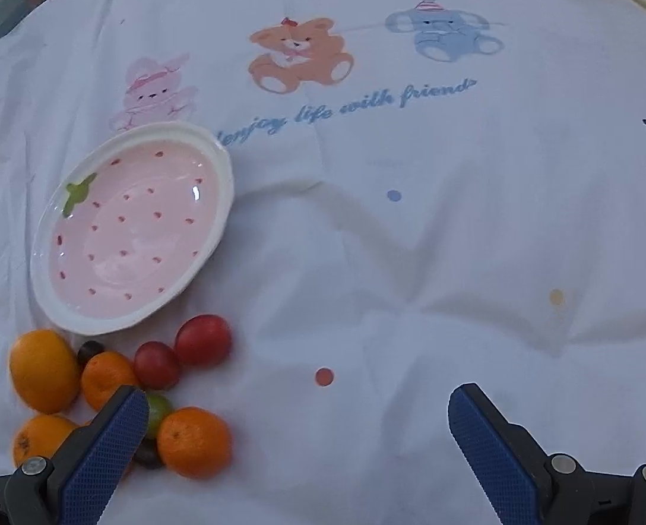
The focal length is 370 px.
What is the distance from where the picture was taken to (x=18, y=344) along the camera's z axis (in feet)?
0.631

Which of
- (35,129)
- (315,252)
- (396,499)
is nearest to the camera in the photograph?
(396,499)

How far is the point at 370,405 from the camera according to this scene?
7.23 inches

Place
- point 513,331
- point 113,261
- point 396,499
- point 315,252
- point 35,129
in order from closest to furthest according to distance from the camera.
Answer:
1. point 396,499
2. point 513,331
3. point 315,252
4. point 113,261
5. point 35,129

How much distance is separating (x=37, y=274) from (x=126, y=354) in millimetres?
119

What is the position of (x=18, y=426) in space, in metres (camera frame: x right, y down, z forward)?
(-0.241, 0.127, 0.193)

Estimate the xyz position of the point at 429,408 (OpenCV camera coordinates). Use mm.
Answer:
(58, 77, 180)

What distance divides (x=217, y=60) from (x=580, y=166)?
1.210ft

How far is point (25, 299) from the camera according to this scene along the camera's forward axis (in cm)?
24.3

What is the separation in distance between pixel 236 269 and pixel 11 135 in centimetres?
42.0

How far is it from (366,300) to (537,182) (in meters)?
0.158

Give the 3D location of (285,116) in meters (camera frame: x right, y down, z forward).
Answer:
(-0.030, -0.126, 0.296)

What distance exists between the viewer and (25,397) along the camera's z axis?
186mm

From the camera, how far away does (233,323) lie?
0.224m

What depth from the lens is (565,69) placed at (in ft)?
0.930

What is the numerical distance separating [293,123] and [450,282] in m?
0.180

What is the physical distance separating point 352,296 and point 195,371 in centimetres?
11.1

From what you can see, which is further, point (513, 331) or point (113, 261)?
point (113, 261)

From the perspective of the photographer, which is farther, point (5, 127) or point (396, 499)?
point (5, 127)

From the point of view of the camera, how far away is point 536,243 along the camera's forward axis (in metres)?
0.217

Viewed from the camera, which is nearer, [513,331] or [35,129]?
[513,331]

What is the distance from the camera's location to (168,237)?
27.0cm

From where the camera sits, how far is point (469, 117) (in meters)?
0.269
